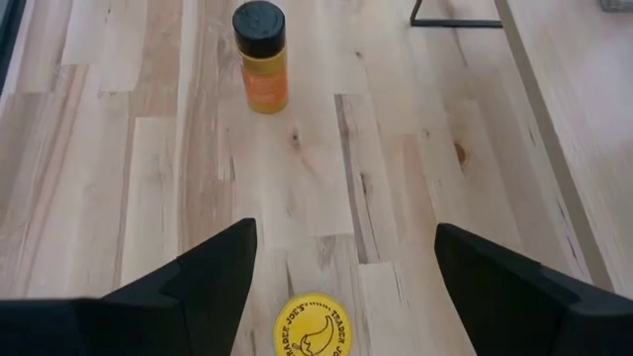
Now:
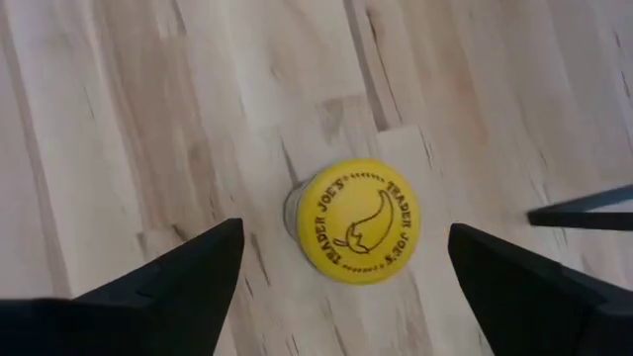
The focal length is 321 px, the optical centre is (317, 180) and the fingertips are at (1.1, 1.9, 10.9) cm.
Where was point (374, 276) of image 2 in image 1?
out of view
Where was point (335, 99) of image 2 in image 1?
[330, 235]
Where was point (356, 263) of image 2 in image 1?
out of view
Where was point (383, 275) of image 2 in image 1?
out of view
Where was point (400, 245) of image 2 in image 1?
[335, 354]
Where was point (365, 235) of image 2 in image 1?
[312, 344]
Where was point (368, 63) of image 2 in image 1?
[358, 212]
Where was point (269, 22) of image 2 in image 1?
[291, 177]
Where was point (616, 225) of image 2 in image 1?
out of view
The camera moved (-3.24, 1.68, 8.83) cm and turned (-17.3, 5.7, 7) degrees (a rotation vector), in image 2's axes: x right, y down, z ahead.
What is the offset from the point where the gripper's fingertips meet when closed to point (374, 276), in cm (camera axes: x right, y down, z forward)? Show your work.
Same point in image 1: out of view, so can't triangulate
Depth by eye ≈ 12.1 cm
Right of the camera = (x − centre x) × depth / focal length = (374 − 317) × 12.1 / 321 = 2.1 cm
Down from the camera = (y − centre y) × depth / focal length = (276 − 180) × 12.1 / 321 = 3.6 cm
Offset = (right, down, depth) − fingertips = (2.1, 3.6, 12.1) − (1.1, 1.9, 10.9) = (1.0, 1.7, 1.2) cm
Is that point where the fingertips would close? no
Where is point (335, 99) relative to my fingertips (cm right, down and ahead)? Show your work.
Same point in image 1: (330, 235)
Lens distortion: small
Without the rotation = (330, 235) rotated by (17.3, -5.7, -7) degrees = (299, 137)
Disparity in y = 137 − 99 = 38 px
Pixels from centre = 137 − 180 = -43 px
Depth = (focal length × move down − pixels from centre × move ahead) / disparity = (321 × 1.68 − (-43) × 8.83) / 38 = (539.28 − (-379.69)) / 38 = 918.97 / 38 = 24.2 cm
Right of the camera = (x − centre x) × depth / focal length = (335 − 317) × 24.2 / 321 = 1.4 cm
Down from the camera = (y − centre y) × depth / focal length = (99 − 180) × 24.2 / 321 = -6.1 cm
Offset = (right, down, depth) − fingertips = (1.4, -6.1, 24.2) − (1.1, 1.9, 10.9) = (0.3, -8.0, 13.3) cm
Is that point where the fingertips would close? no
